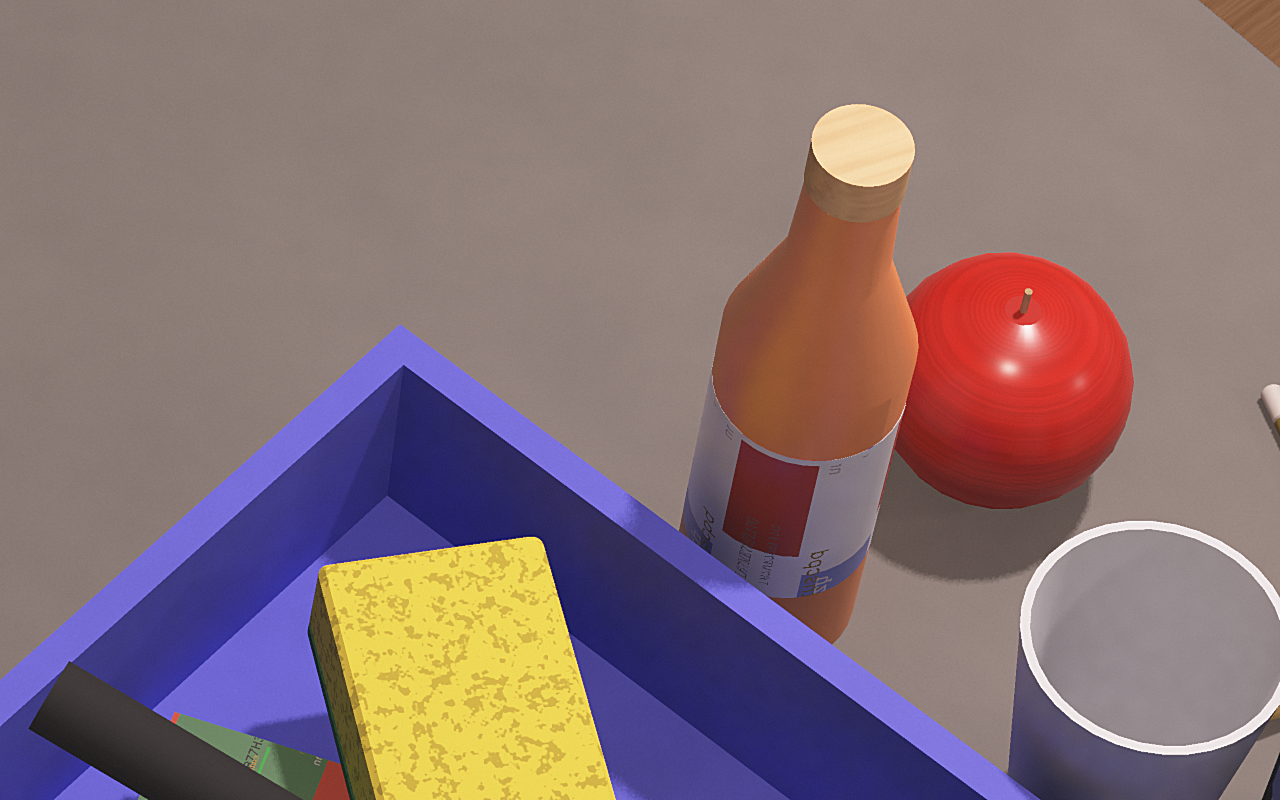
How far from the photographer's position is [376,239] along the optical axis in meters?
1.839

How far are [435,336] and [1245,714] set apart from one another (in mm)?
308

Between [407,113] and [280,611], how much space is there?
209 mm

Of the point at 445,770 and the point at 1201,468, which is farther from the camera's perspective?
the point at 1201,468

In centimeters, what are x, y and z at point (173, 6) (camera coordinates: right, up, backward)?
(-15.9, 13.4, -188.8)

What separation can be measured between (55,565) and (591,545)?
6.89 inches

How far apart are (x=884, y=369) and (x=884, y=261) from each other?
0.042 m

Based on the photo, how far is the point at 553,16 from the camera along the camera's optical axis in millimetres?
1903

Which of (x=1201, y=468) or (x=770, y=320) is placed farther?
(x=1201, y=468)

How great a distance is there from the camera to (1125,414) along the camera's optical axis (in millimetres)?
1774

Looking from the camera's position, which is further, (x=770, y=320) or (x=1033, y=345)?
(x=1033, y=345)

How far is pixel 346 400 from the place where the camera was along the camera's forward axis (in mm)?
1708

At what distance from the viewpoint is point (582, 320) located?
1829mm

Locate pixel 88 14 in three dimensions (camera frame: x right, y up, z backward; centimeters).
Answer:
(-18.8, 13.1, -188.2)

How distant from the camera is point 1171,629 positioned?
170.6 cm

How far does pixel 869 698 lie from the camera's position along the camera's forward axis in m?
1.665

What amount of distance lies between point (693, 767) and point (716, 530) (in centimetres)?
7.7

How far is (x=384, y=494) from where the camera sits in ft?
5.819

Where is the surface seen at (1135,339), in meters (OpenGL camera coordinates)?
(0.166, 0.020, -1.849)

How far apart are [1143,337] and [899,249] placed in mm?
87

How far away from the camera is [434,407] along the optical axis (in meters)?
1.722
